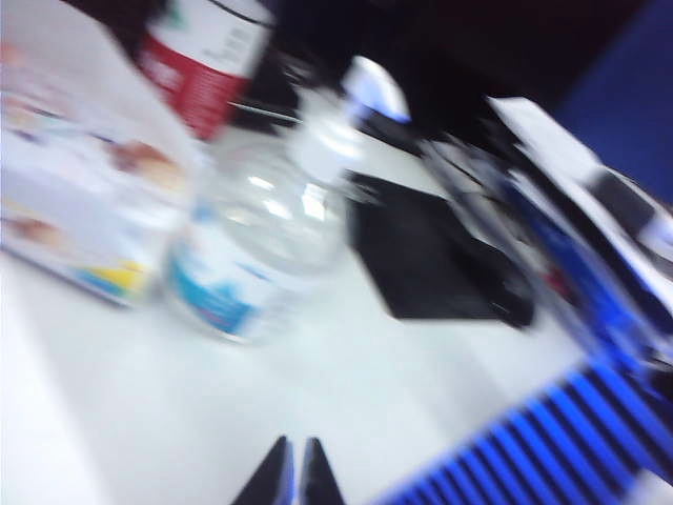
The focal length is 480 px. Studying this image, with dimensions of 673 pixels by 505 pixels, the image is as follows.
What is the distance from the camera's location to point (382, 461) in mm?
282

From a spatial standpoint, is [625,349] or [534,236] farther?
[534,236]

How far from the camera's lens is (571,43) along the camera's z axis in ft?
2.352

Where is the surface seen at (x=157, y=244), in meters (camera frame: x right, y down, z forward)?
(-0.093, -0.005, 0.236)

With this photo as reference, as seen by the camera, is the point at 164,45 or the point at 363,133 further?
the point at 363,133

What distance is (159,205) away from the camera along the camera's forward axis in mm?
235

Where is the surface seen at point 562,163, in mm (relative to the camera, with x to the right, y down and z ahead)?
(292, -122, 646)

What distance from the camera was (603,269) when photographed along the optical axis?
0.566 meters

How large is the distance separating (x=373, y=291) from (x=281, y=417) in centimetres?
16.2

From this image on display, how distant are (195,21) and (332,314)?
20.9cm

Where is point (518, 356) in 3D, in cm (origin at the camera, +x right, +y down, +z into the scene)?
(17.1, 10.0, 47.1)

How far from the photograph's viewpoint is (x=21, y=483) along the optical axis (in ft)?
0.579

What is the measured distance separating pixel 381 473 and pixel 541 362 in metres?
0.280

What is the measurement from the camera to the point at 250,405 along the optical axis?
25.7 cm

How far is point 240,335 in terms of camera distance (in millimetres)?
273

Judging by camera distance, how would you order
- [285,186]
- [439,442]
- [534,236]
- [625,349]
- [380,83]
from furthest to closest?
[534,236] > [625,349] > [439,442] > [285,186] > [380,83]

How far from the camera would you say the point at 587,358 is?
1.853ft

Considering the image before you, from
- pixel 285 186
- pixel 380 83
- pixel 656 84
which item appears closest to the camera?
pixel 380 83

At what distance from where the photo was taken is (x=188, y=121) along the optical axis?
320 millimetres

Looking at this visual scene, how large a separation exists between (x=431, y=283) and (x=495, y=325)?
84 millimetres

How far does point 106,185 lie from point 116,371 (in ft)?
0.287

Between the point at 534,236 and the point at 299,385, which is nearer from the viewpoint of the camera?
the point at 299,385

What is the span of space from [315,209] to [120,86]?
0.106 meters
